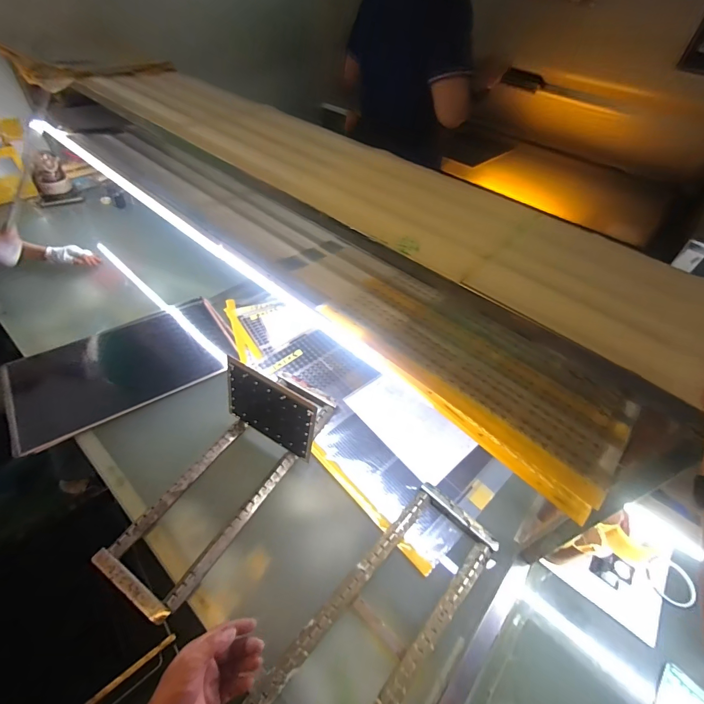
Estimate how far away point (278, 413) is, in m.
0.801
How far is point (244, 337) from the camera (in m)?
1.113
